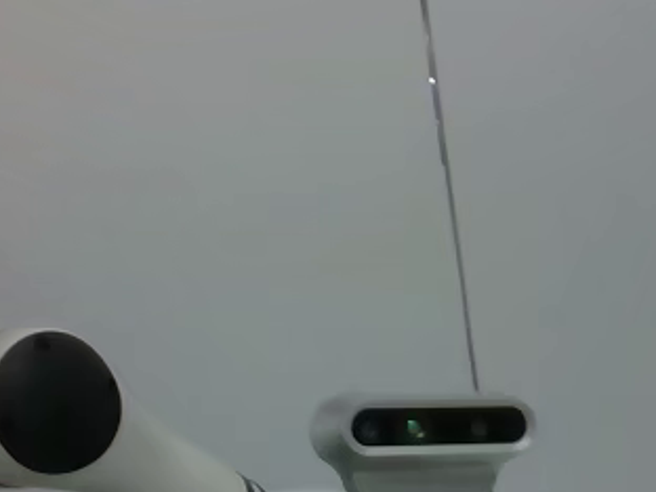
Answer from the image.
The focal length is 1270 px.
(1) Estimate the camera's range to point [194, 165]. Use centimetres.
Solution: 92.6 cm
(2) 50 cm — is point [472, 101] closer than that to the camera? Reply YES or NO.
Solution: NO
(3) Please tell me the depth of point [591, 263] as seen from the camera. Use centimetres.
Solution: 92.0 cm
(4) What is the distance between the camera and point [373, 352] (centimetres)?
Solution: 91.7 cm
(5) In this picture, how far from the camera is point [314, 320] (centimetres)?
Solution: 91.8 cm
(6) How far into the scene is point [585, 64], counting from the camera (centimetres)?
Solution: 93.1 cm
